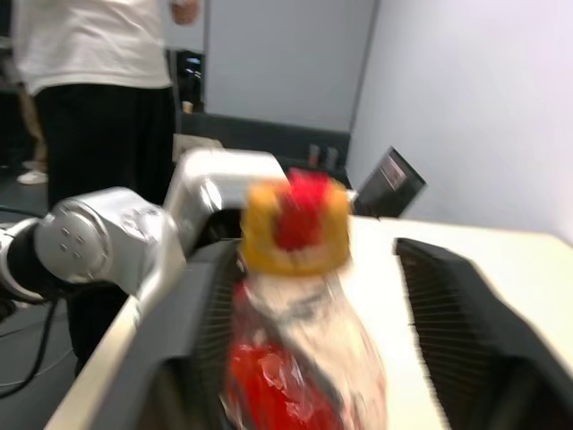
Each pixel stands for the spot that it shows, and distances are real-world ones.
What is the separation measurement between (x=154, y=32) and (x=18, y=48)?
10.95 inches

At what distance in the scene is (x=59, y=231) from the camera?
0.226 meters

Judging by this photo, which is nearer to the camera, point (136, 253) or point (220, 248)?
point (220, 248)

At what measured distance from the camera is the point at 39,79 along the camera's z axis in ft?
2.378

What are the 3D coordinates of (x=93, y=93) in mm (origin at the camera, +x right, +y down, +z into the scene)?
(-402, -262, 746)

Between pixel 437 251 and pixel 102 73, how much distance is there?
2.758 feet

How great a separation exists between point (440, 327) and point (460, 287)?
0.011 metres

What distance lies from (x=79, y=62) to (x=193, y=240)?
77.4cm

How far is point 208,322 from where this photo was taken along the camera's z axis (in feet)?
0.221

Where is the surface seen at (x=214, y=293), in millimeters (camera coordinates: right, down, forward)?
(-14, 16, 73)

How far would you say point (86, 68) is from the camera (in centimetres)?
72.9

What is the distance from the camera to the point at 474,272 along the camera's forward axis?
7.6cm

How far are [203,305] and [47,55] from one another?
2.854 feet

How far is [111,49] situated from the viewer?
0.744 meters

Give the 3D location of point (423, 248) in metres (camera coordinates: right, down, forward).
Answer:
(0.036, 0.008, 0.088)

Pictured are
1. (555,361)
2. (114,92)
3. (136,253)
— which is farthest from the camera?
(114,92)

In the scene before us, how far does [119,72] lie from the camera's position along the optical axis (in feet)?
2.502

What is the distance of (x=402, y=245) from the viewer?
100mm

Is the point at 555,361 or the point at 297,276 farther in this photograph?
the point at 297,276

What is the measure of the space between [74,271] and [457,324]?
23.9 cm

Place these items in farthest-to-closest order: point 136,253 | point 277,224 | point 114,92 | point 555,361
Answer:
point 114,92
point 136,253
point 277,224
point 555,361

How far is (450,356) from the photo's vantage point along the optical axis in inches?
2.84

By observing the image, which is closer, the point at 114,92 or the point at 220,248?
the point at 220,248
